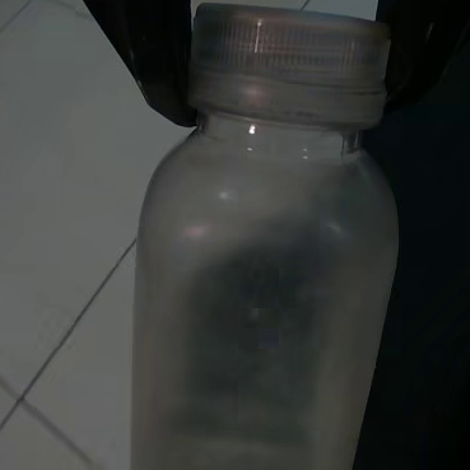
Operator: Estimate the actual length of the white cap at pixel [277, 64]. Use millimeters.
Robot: 32 mm
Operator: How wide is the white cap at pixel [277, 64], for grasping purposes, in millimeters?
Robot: 17 mm
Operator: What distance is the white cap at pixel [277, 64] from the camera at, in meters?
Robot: 0.079 m
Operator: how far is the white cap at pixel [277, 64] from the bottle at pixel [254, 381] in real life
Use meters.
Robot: 0.066 m
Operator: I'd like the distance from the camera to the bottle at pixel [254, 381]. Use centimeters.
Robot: 10.5 cm
